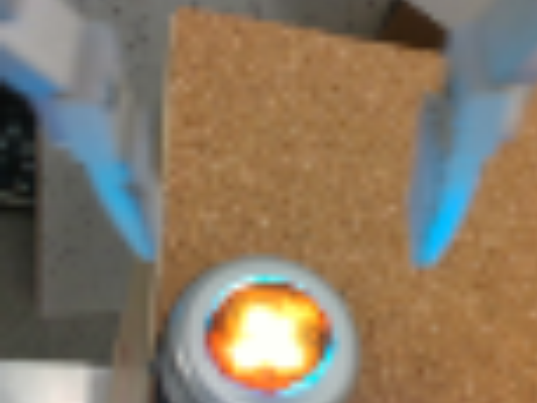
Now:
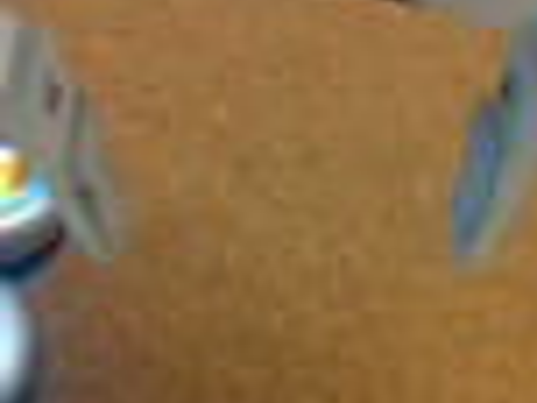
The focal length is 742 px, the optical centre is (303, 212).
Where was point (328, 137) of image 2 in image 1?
out of view
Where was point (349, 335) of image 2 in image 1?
out of view
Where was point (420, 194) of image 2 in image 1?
out of view
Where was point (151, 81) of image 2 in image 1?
[365, 195]
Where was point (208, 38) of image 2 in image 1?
[405, 139]
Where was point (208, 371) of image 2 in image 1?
out of view
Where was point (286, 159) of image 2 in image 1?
[523, 269]
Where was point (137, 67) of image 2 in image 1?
[347, 180]
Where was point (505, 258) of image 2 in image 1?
out of view
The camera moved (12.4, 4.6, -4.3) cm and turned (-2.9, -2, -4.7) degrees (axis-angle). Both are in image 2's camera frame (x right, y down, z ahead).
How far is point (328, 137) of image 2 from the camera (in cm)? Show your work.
Same point in image 1: out of view, so can't triangulate
Estimated depth ~ 41.0 cm
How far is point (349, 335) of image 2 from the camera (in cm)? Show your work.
Same point in image 1: out of view, so can't triangulate
Estimated depth ~ 34.9 cm
